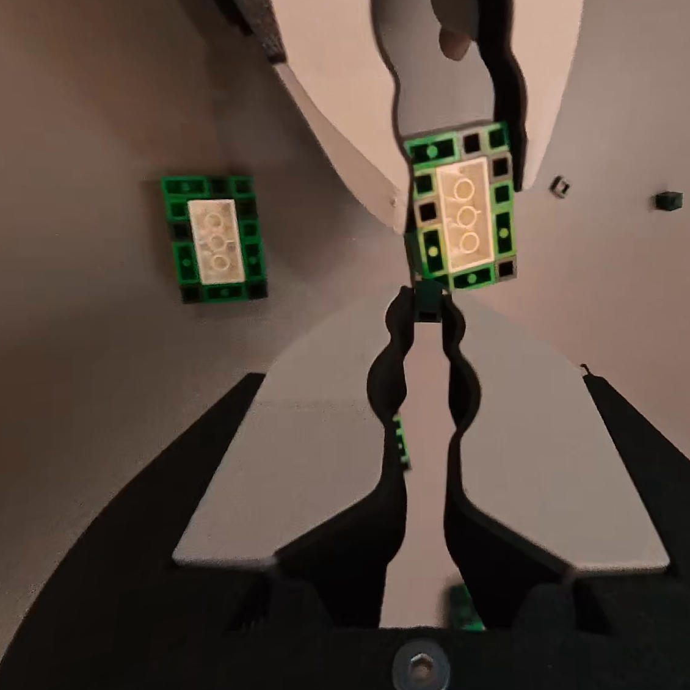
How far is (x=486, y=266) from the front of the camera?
15.0 cm

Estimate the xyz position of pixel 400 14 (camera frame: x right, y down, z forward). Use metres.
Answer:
(0.025, -0.134, 0.193)

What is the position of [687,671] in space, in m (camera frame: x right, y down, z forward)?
(0.037, 0.035, 0.048)

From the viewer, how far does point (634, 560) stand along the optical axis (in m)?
0.058

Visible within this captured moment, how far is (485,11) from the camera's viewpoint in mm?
122

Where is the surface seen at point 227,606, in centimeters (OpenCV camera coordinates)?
(-1.3, 3.1, 6.3)

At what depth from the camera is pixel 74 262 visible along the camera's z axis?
0.704 feet

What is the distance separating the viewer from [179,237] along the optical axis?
0.205 m

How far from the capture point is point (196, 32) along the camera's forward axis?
0.190 meters

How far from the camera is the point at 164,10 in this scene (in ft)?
0.613

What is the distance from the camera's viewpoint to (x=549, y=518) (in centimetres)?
6.5

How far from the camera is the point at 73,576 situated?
0.226ft
